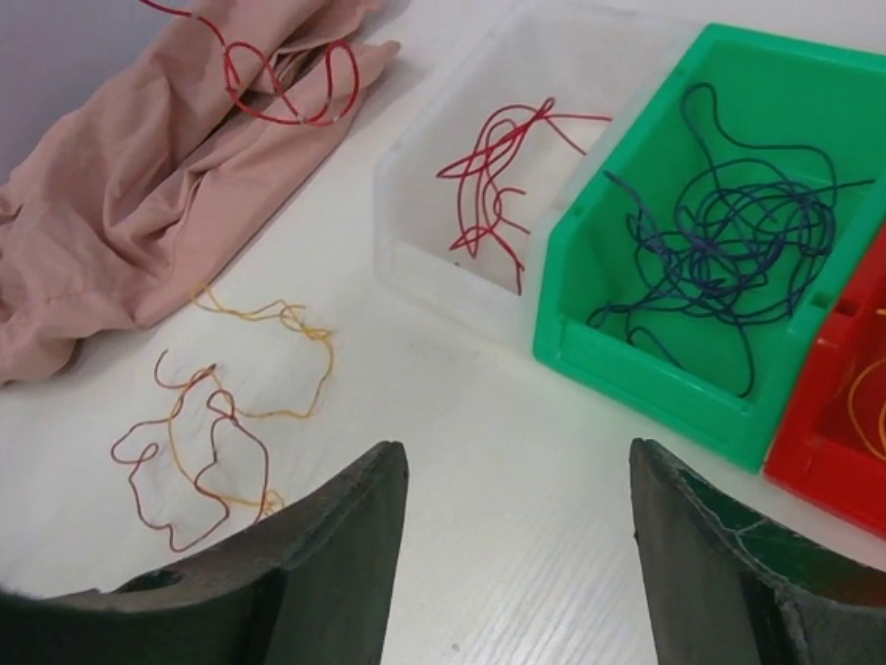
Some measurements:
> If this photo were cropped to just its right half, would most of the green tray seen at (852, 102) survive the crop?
yes
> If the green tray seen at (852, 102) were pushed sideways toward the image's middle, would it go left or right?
left
